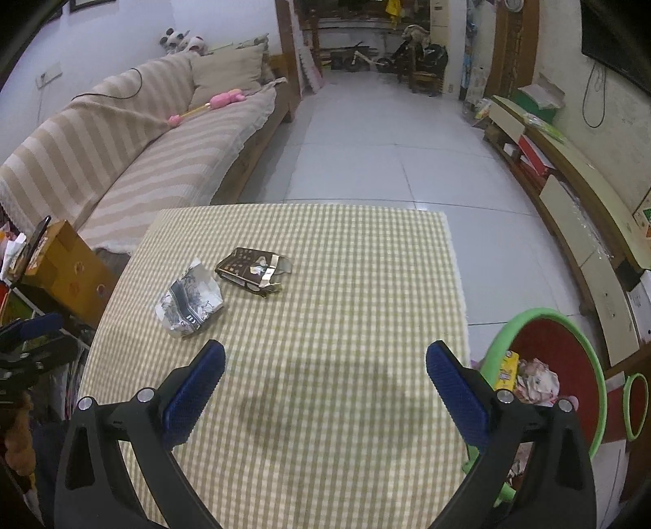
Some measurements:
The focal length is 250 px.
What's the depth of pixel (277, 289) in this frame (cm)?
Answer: 29.0 cm
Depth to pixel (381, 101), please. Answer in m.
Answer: 1.925 m
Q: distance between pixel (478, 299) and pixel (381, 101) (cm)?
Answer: 208.8 cm
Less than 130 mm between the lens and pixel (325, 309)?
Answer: No
